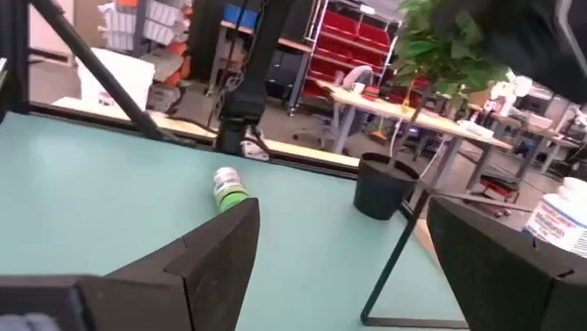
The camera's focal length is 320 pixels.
Describe the move, relative to the hand, that would put the fingertips at the white bottle seen at (568,222). Give it in inches. Use signs: + is right and up and forward.
Answer:
9, -4, 6
